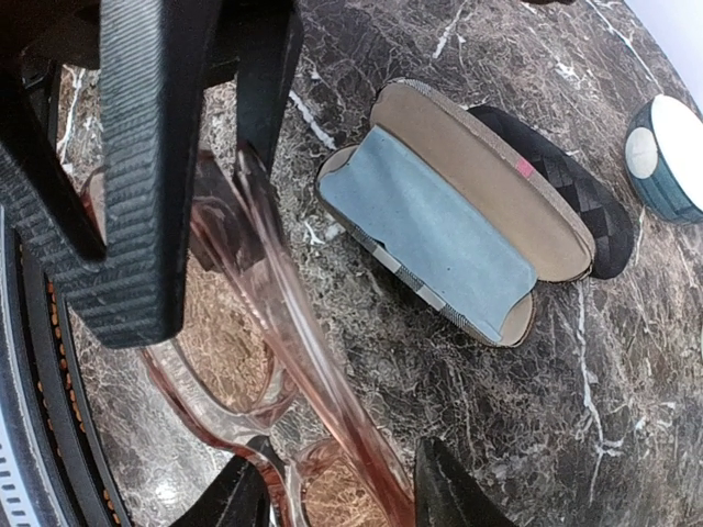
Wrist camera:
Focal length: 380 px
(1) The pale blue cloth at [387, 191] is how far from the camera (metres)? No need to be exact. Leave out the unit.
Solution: 0.23
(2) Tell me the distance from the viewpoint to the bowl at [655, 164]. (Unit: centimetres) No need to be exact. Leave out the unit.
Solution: 21
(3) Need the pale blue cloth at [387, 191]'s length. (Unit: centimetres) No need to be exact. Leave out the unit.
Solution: 14
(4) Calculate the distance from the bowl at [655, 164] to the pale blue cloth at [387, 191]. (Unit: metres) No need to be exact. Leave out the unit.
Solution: 0.21
